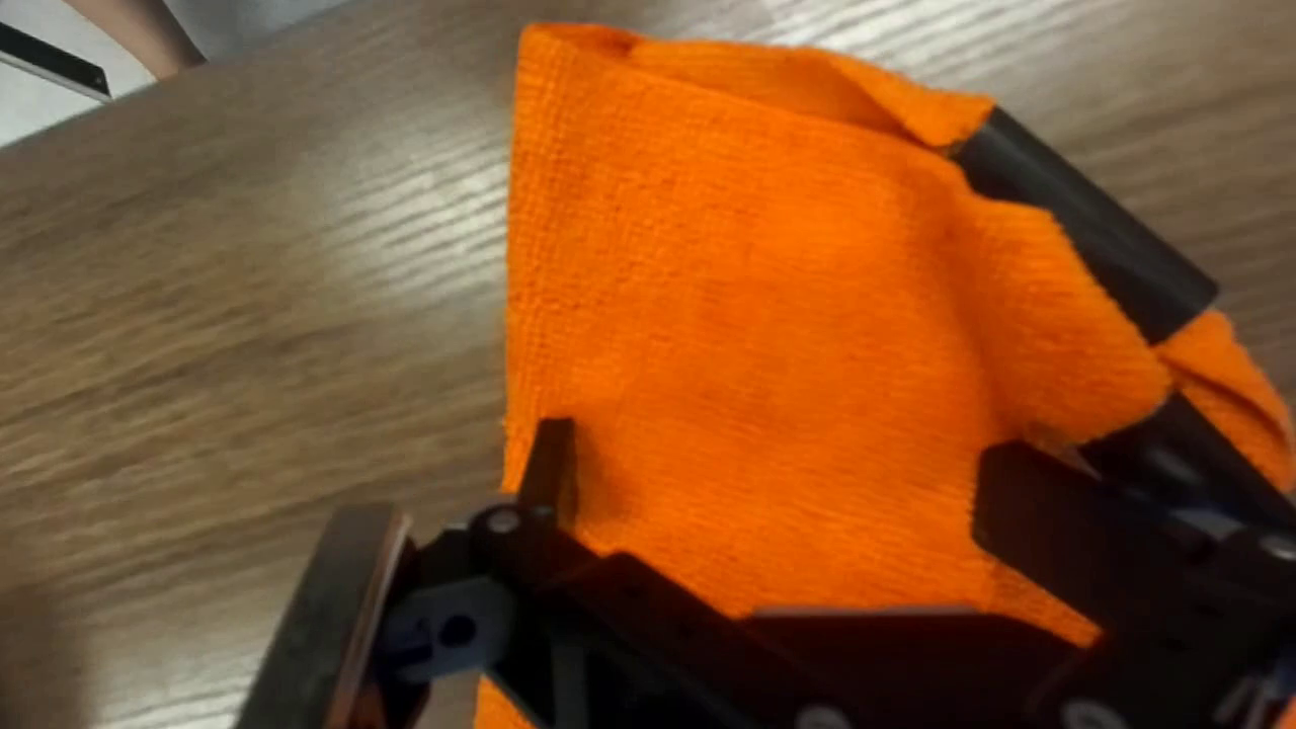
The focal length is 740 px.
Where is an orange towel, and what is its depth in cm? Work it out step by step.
Location: (803, 322)
Edges: (508, 309), (1250, 364)
Apparent size = √((1250 − 508)² + (364 − 309)²) = 744 px
Physical size ≈ 14.1 cm
Distance from the camera = focal length × physical size / apparent size = 740 × 14.1 / 744 = 14.0 cm
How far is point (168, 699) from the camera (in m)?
0.188
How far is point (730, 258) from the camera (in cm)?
15.4
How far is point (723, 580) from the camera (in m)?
0.159
